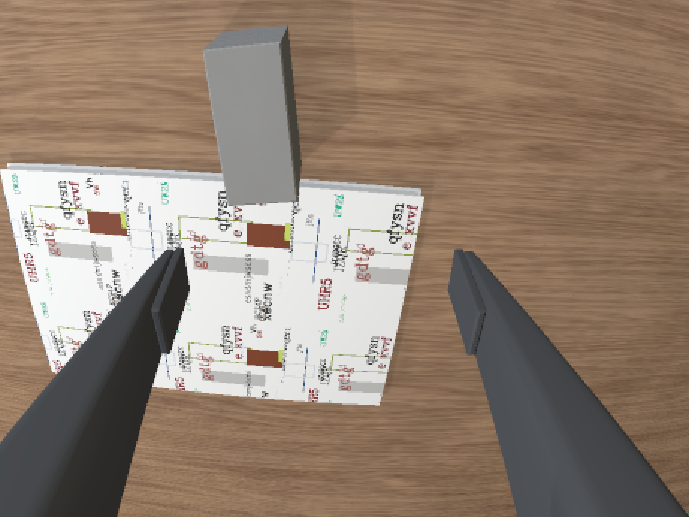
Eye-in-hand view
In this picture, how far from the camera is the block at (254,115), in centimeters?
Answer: 21.6cm
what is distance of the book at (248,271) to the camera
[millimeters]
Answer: 301mm
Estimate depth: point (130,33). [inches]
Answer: 9.2in
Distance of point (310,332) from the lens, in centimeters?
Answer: 32.7cm
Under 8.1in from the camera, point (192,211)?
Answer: no
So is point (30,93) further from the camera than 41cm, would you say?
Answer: no
